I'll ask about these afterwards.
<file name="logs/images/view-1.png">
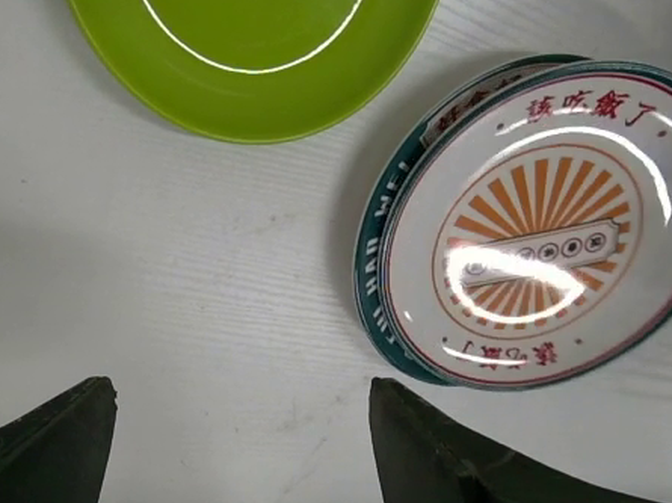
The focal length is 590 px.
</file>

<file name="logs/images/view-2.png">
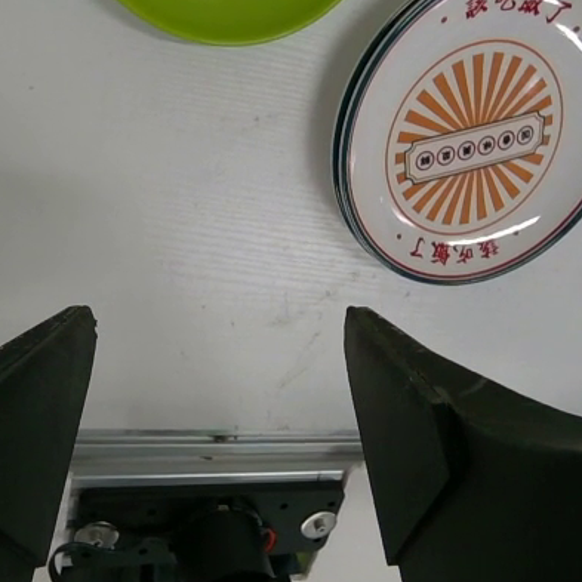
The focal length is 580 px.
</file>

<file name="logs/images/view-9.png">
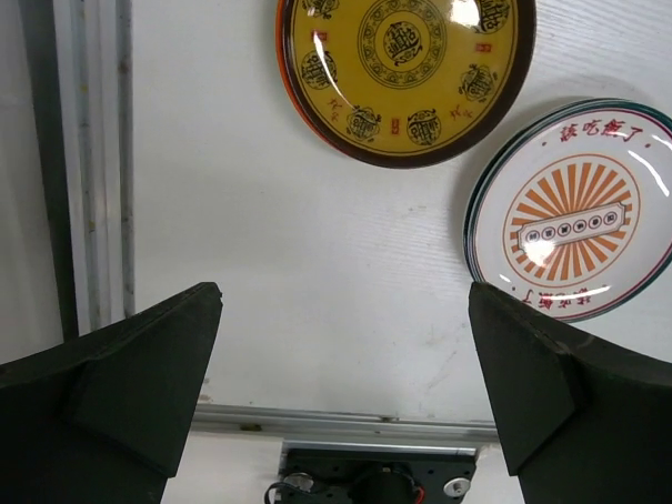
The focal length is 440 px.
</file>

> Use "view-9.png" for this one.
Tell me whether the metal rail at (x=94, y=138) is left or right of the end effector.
I'd say left.
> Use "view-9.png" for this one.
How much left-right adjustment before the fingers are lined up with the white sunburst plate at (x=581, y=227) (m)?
0.180 m right to line up with the white sunburst plate at (x=581, y=227).
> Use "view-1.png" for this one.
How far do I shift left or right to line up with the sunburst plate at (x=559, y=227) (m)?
0.168 m right.
